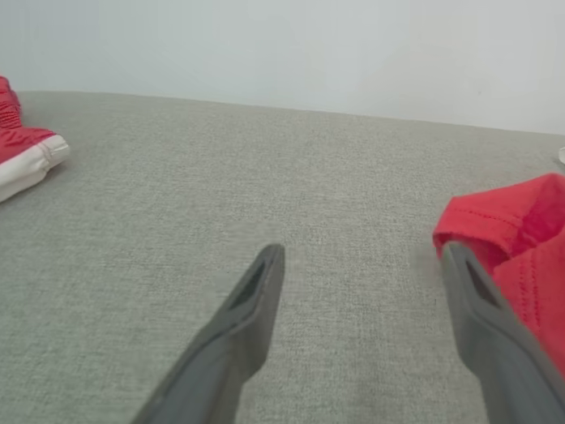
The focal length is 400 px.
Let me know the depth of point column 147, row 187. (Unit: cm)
27.4
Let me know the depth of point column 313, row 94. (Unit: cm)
57.0
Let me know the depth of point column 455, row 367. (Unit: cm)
15.9
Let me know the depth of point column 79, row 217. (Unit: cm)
24.9
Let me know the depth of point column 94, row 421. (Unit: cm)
15.4
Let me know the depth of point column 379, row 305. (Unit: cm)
18.7
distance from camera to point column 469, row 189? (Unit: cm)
27.1
